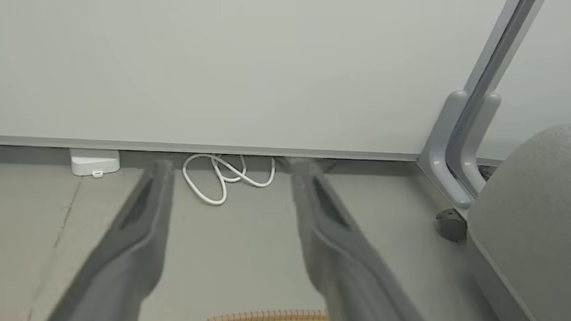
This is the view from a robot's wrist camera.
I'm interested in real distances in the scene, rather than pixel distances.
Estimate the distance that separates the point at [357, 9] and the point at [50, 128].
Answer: 58.7cm.
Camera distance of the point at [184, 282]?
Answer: 62.6cm.
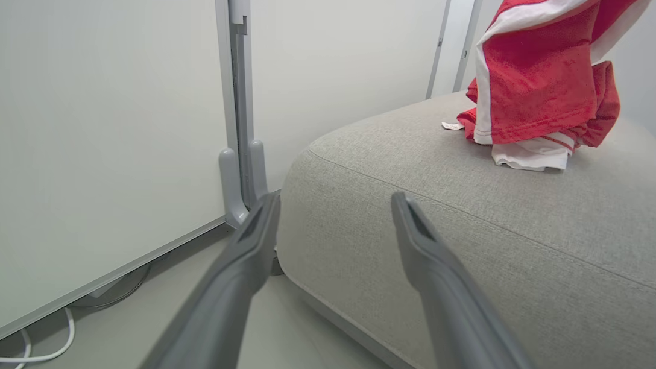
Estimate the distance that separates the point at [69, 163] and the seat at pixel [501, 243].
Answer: 57.0cm.
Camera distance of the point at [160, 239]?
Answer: 59.0cm.
